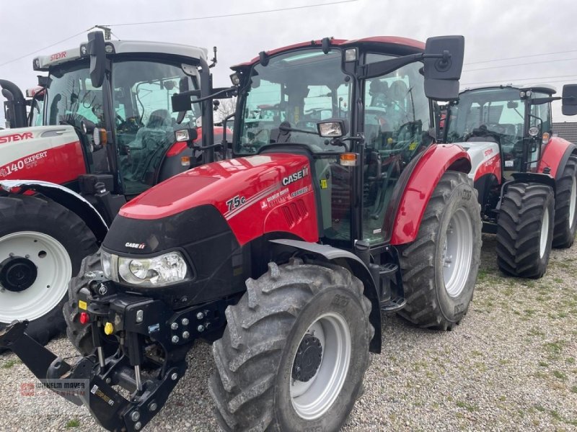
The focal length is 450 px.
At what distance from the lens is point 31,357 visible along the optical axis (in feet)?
7.61

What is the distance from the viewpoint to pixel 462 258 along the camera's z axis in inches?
165

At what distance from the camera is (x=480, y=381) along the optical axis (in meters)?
3.10

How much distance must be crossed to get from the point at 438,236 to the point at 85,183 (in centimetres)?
340

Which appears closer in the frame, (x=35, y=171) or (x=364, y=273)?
(x=364, y=273)

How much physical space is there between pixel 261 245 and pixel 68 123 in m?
3.19

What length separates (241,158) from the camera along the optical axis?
10.4ft

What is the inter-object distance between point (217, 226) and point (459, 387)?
200 cm

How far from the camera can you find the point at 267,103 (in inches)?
132

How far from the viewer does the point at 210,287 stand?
95.5 inches

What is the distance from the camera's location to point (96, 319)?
238 centimetres

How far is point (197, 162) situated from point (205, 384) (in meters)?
2.25

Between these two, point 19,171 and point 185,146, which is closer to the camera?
point 19,171

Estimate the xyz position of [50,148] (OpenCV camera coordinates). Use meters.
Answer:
(-2.33, -0.66, 4.38)

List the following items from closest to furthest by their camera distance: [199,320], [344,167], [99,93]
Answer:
[199,320] → [344,167] → [99,93]

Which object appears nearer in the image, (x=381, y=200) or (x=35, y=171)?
(x=381, y=200)

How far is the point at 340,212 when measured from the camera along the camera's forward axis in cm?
319

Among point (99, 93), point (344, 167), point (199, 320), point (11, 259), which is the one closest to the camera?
point (199, 320)

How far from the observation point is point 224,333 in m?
2.20

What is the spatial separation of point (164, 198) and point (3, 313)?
7.76 feet

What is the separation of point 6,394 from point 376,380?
100 inches

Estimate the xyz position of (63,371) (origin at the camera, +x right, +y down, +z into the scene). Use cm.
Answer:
(-116, 80, 231)

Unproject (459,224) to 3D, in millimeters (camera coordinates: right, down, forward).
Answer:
(1587, 77, 4145)
